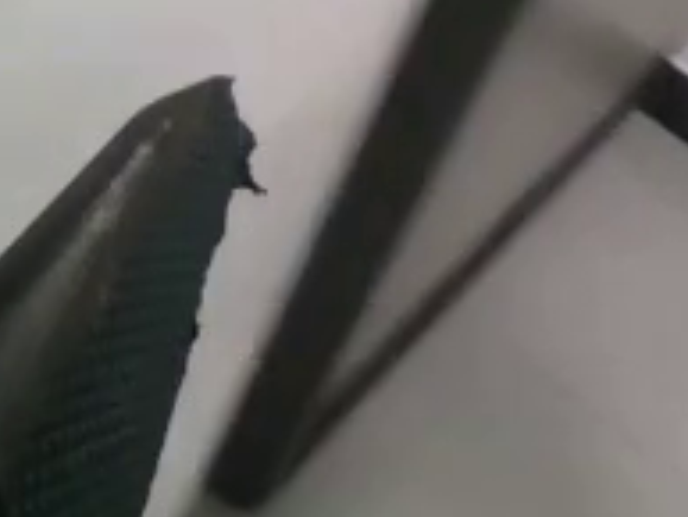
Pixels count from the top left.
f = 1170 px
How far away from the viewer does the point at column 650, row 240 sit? 118.3 centimeters
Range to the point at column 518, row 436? 97.5 centimeters
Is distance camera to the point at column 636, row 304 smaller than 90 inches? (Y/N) Y
